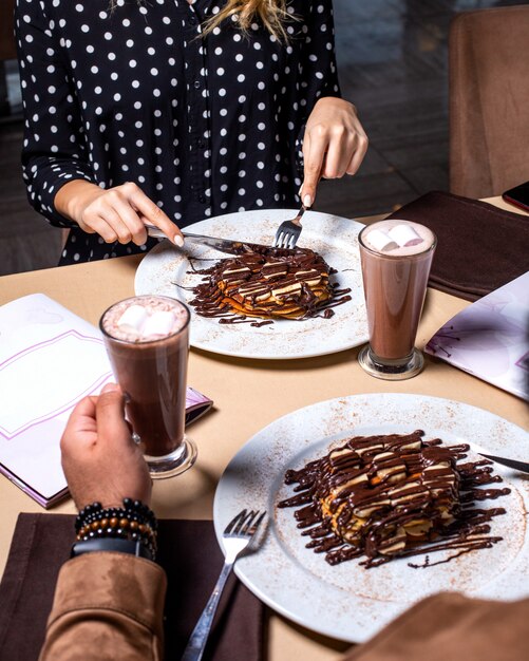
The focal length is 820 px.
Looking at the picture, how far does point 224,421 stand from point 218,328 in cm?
18

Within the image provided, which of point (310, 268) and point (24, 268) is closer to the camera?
point (310, 268)

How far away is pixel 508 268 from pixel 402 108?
2.86 meters

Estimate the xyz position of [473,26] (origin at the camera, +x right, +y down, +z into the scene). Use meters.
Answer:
(0.45, -0.65, 1.75)

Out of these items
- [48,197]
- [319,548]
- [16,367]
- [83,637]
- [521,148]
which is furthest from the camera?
[521,148]

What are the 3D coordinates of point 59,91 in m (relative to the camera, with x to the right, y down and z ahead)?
(-0.39, -0.46, 1.56)

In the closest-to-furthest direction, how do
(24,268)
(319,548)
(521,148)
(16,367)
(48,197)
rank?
(319,548), (16,367), (48,197), (521,148), (24,268)

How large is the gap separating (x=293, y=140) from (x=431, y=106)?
2466 mm

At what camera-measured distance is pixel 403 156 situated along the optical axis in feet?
11.8

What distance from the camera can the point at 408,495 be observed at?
844mm

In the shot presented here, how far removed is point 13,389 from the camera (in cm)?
106

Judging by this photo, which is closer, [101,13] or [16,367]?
[16,367]

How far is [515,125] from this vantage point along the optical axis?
5.94 feet

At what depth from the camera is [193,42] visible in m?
1.54

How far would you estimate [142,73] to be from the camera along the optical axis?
5.03 ft

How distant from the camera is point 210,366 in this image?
3.72ft

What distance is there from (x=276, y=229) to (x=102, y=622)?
85 cm

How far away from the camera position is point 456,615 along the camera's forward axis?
49cm

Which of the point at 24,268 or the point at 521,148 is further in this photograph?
the point at 24,268

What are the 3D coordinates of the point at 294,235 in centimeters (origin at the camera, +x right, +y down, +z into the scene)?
(5, -16, 137)

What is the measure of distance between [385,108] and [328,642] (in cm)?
352

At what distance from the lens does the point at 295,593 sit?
0.78 meters

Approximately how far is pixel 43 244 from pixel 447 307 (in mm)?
2148
